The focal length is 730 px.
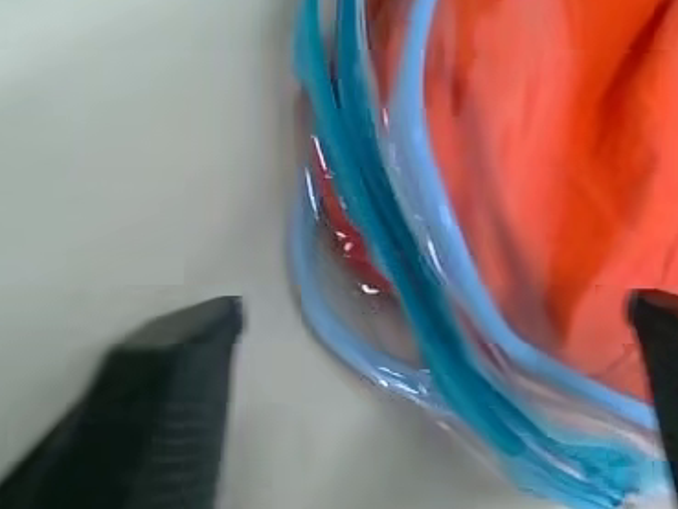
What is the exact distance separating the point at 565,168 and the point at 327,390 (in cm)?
5.8

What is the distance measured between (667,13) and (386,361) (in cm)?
9.5

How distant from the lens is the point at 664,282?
12.7 centimetres

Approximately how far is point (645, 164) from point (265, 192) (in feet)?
0.23

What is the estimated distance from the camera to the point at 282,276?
13.5cm

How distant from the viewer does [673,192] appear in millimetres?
132

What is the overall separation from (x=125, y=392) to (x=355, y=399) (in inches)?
2.59

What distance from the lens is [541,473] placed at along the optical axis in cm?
11.0

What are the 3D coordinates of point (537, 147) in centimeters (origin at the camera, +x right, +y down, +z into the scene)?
(3.4, -1.8, 12.3)

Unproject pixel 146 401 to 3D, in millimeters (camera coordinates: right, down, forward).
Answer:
(-19, 14, 72)

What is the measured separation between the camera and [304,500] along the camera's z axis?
12.4cm

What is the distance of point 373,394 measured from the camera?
0.440 feet

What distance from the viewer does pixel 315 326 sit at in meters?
0.13

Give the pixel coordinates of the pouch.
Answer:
[384, 276]

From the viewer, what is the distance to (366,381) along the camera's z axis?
134 millimetres
